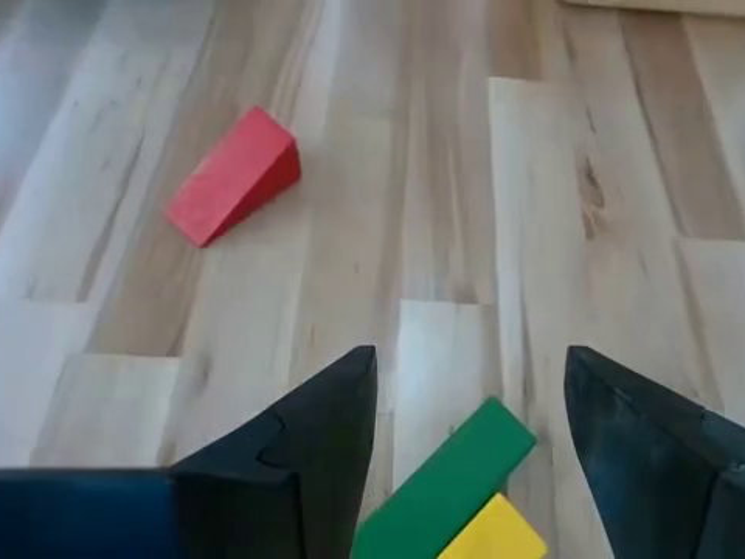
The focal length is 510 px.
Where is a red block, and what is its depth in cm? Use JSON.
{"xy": [249, 170], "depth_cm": 22.6}
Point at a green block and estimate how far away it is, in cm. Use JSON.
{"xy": [412, 528], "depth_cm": 17.0}
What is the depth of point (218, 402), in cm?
19.7
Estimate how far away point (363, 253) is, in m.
0.232
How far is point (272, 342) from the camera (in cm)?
20.9
